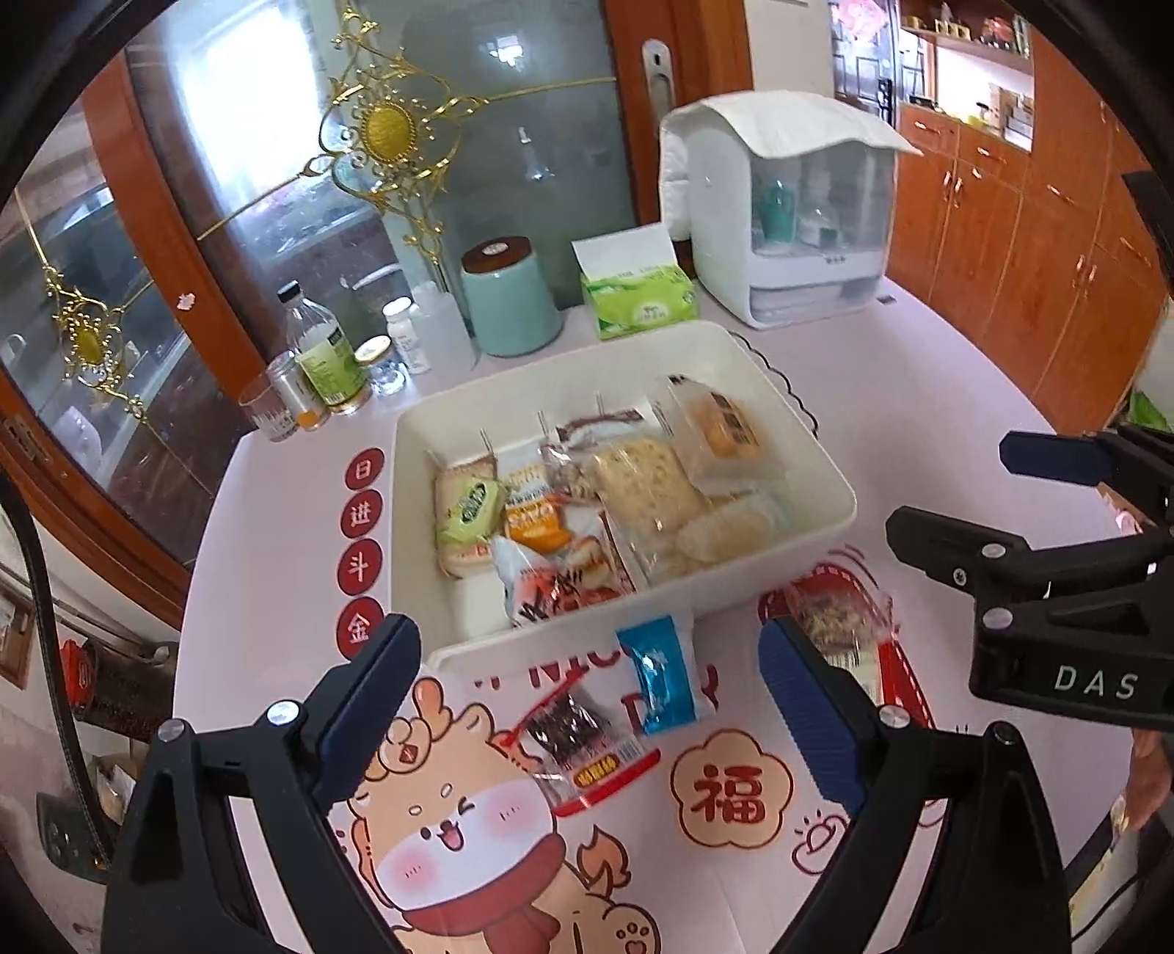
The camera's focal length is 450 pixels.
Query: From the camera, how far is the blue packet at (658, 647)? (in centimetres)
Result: Looks like 27.5 centimetres.
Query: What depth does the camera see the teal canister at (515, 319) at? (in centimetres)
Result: Close to 50.8 centimetres.
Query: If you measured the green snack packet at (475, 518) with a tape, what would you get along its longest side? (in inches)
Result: I'd guess 2.3 inches.
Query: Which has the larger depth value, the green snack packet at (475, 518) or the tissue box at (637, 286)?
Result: The tissue box, I'd say.
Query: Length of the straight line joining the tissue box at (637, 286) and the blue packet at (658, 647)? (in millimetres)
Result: 416 millimetres or so.
